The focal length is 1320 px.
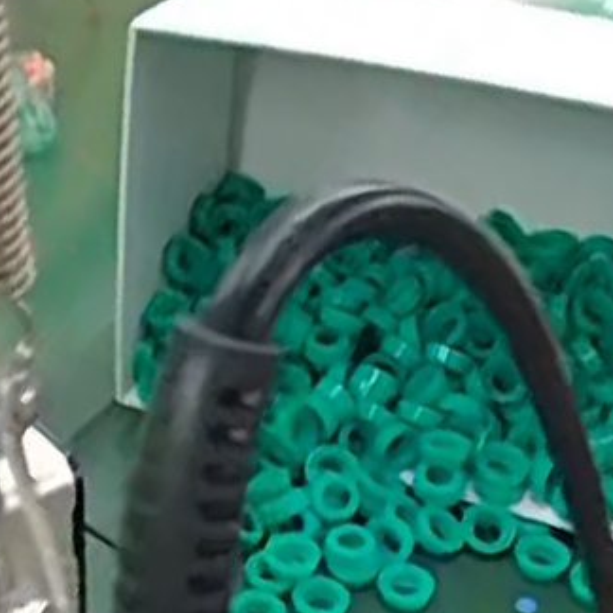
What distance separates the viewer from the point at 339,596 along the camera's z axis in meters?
0.522

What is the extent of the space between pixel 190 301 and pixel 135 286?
1.18 inches

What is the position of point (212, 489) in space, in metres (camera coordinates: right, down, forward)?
(-0.008, 0.016, 0.115)

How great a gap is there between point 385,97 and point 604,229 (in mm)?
133

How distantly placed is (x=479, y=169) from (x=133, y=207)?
161 millimetres

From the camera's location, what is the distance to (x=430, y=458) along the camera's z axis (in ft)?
1.868

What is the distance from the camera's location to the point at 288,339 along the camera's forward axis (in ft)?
1.942

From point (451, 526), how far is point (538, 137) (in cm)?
16.6

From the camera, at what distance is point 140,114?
557mm

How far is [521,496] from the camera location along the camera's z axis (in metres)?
0.565

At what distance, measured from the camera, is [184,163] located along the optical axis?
0.628 m

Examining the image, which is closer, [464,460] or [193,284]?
[464,460]

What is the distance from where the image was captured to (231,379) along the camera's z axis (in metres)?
0.114

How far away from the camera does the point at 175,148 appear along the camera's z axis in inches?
23.83

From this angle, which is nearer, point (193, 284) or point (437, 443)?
point (437, 443)

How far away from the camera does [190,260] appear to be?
25.05 inches

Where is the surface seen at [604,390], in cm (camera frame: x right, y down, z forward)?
(12.7, 3.7, 57.9)

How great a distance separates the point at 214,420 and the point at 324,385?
0.476 metres

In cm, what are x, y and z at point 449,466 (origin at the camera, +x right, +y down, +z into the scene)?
(6.1, 6.8, 56.7)

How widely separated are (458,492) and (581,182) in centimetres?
14.1
